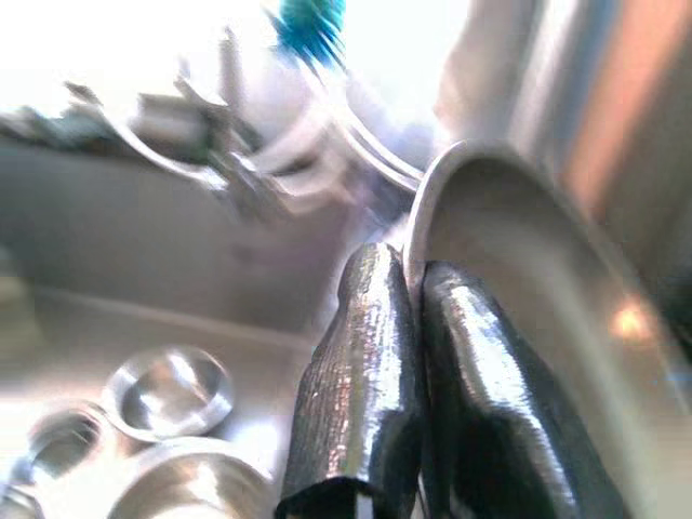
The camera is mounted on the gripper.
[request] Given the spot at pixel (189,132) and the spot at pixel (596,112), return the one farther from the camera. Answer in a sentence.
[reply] As for the spot at pixel (189,132) and the spot at pixel (596,112), the farther away is the spot at pixel (189,132).
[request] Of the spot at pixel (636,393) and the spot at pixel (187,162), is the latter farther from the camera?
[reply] yes
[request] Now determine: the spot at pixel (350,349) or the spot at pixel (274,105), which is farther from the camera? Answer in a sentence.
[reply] Depth comparison of the spot at pixel (350,349) and the spot at pixel (274,105): the farther is the spot at pixel (274,105).
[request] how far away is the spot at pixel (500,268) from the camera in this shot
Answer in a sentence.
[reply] Measured from the camera, the spot at pixel (500,268) is 168 millimetres away.
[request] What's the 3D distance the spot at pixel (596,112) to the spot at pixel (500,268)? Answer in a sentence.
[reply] Measured point to point, the spot at pixel (596,112) and the spot at pixel (500,268) are 93 millimetres apart.
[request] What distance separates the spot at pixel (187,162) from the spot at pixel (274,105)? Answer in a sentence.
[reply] The estimated distance from the spot at pixel (274,105) to the spot at pixel (187,162) is 107 millimetres.
